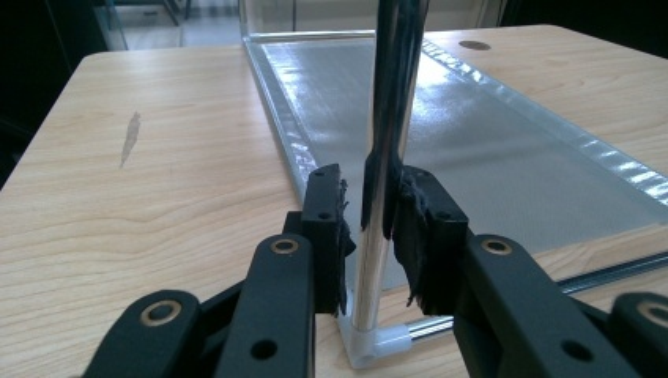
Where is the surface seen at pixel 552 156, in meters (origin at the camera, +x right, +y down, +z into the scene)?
(0.183, -0.027, 0.285)

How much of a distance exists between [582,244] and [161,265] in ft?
0.810

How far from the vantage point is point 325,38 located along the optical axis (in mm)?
527

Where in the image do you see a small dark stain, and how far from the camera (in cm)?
[131,137], 28.4 cm

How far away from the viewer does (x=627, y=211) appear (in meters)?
0.233

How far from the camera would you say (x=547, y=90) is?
15.72 inches

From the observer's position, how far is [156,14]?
324.7 cm

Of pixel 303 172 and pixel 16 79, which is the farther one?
pixel 16 79

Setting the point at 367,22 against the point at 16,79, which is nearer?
the point at 16,79

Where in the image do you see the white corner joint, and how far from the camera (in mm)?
(371, 348), 130 mm

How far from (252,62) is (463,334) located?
0.420 meters

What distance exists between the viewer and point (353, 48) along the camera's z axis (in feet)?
1.640

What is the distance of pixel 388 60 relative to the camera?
0.070m

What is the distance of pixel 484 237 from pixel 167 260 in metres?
0.170

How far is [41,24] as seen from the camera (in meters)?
1.055

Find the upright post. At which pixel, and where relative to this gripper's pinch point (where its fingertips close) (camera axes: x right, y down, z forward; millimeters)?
(378,260), offset (3, 13, -17)

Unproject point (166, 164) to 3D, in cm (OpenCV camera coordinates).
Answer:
(-12.6, -1.9, 25.6)

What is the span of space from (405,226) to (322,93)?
299 mm

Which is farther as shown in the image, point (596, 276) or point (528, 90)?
point (528, 90)

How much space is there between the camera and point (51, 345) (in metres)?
0.149
